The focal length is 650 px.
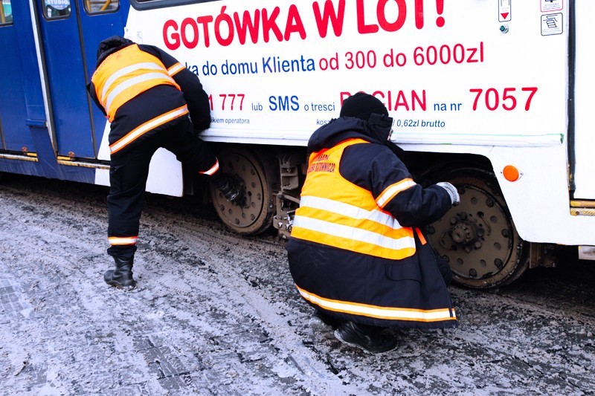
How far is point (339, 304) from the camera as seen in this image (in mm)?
3152

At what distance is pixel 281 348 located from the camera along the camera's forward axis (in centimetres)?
337

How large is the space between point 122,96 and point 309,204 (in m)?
1.66

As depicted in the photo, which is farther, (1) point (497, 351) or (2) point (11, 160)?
(2) point (11, 160)

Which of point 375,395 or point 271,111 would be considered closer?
point 375,395

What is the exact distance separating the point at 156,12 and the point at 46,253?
2.04 meters

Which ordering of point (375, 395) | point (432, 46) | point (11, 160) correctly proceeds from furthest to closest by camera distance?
point (11, 160)
point (432, 46)
point (375, 395)

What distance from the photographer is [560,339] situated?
329 centimetres

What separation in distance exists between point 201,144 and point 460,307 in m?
2.11

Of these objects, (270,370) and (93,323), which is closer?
(270,370)

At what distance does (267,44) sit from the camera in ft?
13.6

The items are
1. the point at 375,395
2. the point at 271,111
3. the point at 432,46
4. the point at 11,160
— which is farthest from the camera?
the point at 11,160

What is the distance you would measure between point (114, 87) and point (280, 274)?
5.44 feet

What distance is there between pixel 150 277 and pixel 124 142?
977mm

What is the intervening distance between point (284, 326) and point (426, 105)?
1.44 metres

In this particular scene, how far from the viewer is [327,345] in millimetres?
3379

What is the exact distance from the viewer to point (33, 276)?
4562 mm

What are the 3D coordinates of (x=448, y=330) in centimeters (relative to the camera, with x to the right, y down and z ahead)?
(81, 71, 348)

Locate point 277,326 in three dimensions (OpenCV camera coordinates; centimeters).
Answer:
(-11, 72, 362)

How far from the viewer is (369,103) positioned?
3273 mm

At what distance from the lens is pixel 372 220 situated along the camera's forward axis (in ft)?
10.0

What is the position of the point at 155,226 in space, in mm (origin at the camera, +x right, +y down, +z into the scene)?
(-1243, 248, 5691)

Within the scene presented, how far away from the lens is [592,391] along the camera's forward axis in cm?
281
